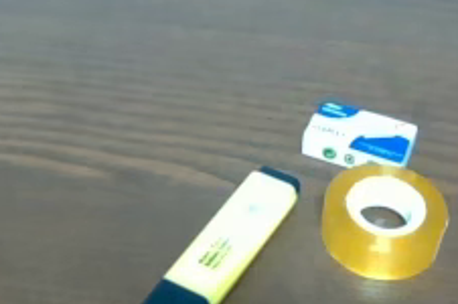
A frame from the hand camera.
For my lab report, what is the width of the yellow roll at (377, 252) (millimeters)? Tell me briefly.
About 54 millimetres.
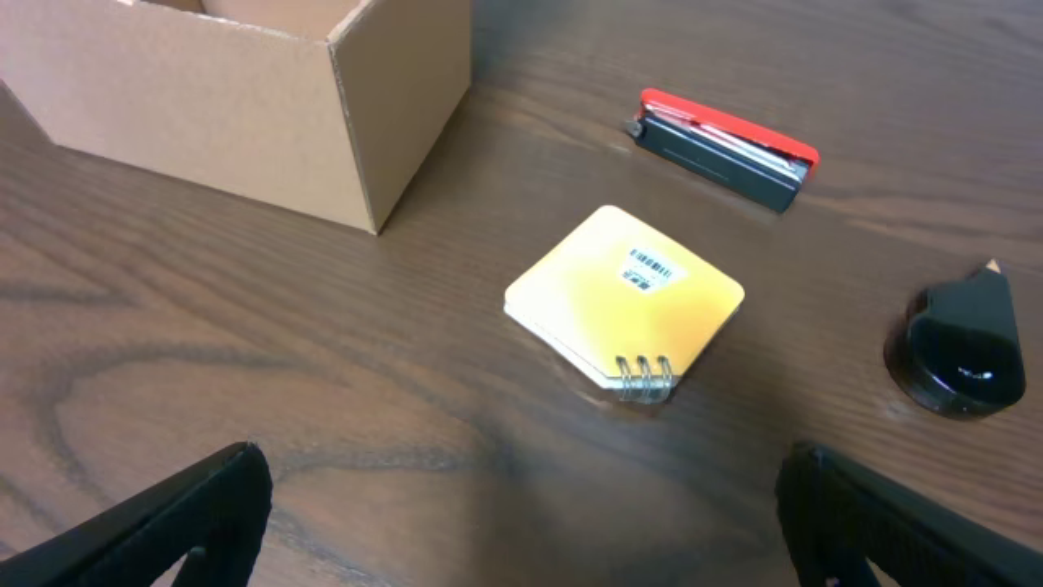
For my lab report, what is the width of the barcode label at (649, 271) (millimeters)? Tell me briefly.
About 21 millimetres.
